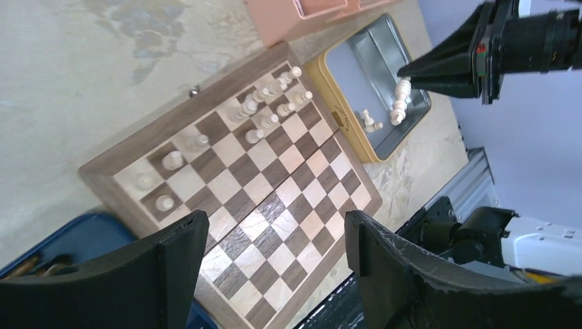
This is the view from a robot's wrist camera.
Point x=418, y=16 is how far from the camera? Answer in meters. 0.608 metres
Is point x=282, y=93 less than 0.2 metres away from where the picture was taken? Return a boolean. False
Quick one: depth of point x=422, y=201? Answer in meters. 0.571 metres
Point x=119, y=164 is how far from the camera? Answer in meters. 0.282 metres
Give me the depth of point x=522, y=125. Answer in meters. 0.613 metres
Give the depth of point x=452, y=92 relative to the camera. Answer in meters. 0.335 metres
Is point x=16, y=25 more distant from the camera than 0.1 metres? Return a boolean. True
